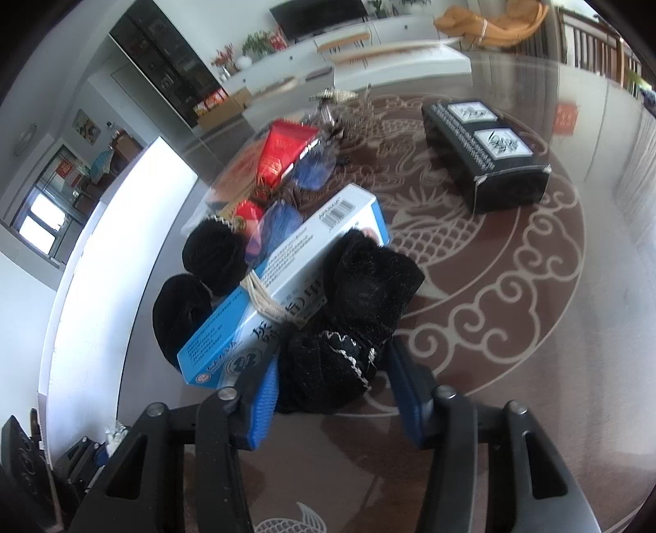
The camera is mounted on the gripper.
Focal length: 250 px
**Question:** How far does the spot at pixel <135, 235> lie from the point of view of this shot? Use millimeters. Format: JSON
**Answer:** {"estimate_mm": 242}

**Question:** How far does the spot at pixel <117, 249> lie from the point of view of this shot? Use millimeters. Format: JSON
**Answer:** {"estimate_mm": 218}

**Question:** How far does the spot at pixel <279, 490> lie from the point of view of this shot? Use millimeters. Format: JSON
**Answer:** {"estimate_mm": 107}

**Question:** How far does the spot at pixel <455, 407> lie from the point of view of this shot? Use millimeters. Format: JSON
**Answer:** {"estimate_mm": 66}

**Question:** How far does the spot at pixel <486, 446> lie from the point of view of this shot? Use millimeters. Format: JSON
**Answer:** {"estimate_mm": 84}

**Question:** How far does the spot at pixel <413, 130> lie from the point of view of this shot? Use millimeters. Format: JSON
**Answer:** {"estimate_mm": 197}

